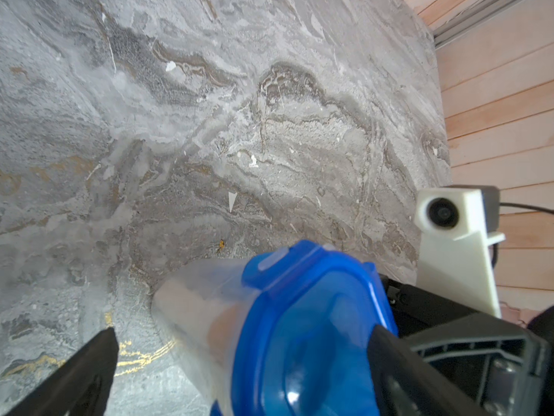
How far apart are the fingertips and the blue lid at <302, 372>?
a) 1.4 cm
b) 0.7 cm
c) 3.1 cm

c

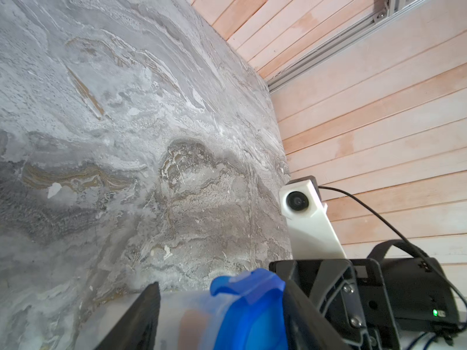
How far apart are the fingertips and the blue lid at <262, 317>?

2.3 cm

